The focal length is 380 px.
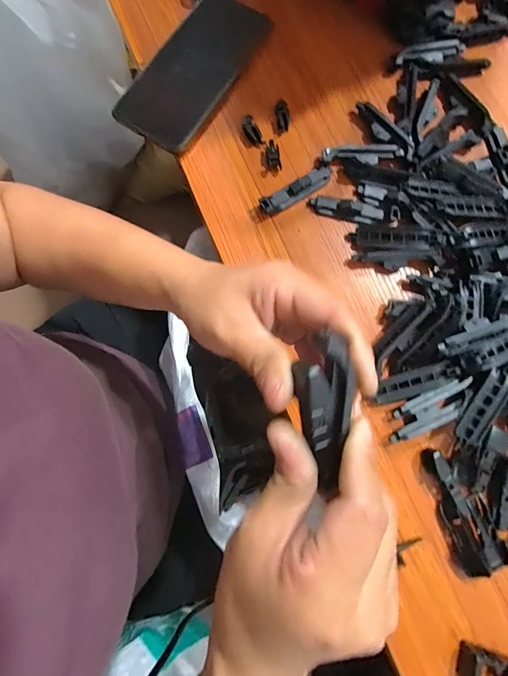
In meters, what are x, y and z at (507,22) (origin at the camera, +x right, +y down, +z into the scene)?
(0.255, -0.319, 0.339)

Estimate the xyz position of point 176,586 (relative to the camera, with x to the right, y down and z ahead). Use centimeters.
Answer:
(-8.8, 27.7, 46.7)

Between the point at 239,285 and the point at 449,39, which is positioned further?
the point at 449,39

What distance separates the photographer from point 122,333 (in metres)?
0.504

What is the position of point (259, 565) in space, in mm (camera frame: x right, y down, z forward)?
(2, 90, 165)

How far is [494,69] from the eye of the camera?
34.2 cm

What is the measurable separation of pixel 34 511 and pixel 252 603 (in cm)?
11.3

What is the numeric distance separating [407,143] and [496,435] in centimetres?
25.5

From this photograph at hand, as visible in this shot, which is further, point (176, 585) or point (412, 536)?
point (176, 585)

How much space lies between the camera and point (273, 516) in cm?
17.0

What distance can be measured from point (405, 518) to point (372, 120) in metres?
0.338

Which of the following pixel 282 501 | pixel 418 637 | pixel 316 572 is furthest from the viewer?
pixel 418 637

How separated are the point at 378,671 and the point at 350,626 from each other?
0.672 m

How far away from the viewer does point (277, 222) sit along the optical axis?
1.054 ft

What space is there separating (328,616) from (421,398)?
19.4 cm

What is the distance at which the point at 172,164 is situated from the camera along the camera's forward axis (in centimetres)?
82.9

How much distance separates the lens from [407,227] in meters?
0.305

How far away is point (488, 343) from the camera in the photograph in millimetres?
284

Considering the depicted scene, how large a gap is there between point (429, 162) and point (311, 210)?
0.111 metres

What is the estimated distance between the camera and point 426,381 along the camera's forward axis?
11.67 inches

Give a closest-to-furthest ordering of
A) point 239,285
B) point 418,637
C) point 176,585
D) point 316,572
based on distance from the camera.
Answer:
point 316,572 → point 239,285 → point 418,637 → point 176,585

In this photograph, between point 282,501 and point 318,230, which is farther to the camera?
point 318,230

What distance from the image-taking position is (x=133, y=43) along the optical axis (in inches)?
14.39
